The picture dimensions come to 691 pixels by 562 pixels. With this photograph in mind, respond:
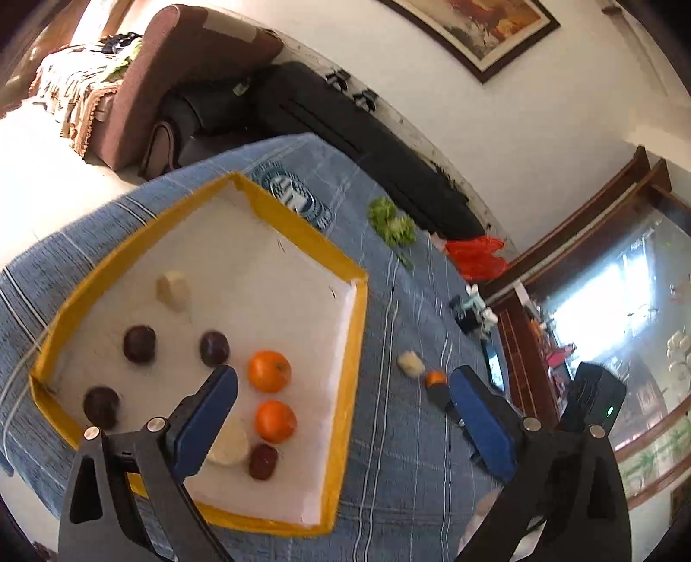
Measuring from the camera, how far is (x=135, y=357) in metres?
0.136

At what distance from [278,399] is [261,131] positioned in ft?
4.936

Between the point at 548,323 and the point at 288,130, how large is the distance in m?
1.858

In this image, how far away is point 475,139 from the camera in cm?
139.7

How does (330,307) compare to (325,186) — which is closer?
(330,307)

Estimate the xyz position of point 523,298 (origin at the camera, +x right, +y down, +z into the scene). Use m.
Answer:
(1.041, 0.045, 1.296)

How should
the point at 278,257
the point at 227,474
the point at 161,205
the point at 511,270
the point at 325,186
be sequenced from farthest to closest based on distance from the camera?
the point at 511,270, the point at 325,186, the point at 278,257, the point at 161,205, the point at 227,474

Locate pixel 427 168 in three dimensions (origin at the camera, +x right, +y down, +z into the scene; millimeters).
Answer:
(518, -765, 1483)

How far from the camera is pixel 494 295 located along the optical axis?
1675 mm

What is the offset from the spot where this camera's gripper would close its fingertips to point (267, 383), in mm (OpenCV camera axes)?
(-61, 39, 66)

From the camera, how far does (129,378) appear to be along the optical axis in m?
0.135

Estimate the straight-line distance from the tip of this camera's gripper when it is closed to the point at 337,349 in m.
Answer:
0.171

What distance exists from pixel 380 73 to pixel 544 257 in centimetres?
164.1

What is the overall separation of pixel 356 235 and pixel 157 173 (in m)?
1.205

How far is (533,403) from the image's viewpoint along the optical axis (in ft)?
2.936

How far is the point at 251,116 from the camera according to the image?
1.188 meters

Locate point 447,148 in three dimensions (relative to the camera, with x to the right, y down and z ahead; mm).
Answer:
(681, -943, 1487)

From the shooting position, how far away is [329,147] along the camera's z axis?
638mm

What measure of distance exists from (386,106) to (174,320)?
5.695ft

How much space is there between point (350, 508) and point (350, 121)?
160.1 cm

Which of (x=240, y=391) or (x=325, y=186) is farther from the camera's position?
(x=325, y=186)

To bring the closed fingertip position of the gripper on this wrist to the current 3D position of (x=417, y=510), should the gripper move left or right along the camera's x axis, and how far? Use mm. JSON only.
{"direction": "right", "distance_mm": 88}

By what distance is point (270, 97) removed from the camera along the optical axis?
1.179 m

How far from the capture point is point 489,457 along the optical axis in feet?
0.213

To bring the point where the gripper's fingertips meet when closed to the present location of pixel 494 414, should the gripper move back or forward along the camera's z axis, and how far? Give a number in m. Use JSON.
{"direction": "back", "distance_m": 0.061}

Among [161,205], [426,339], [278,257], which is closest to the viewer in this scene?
[161,205]

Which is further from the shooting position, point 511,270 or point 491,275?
point 511,270
